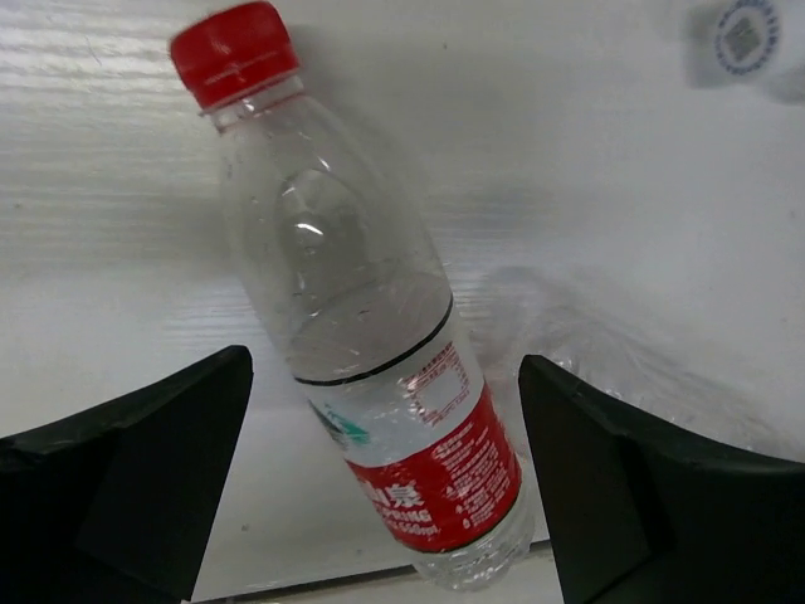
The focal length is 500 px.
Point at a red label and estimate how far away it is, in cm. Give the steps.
Position in the image: (445, 496)
Edges: (382, 516), (509, 446)
Size in pixels = sqrt((509 - 382)^2 + (516 - 446)^2) = 145 px
True size ≈ 5.5 cm
Distance = focal length * true size / size in pixels = 500 * 5.5 / 145 = 19.0 cm
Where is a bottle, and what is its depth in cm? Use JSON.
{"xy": [340, 267], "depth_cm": 14.6}
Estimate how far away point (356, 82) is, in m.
0.174
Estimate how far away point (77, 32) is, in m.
0.150
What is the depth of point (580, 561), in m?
0.098
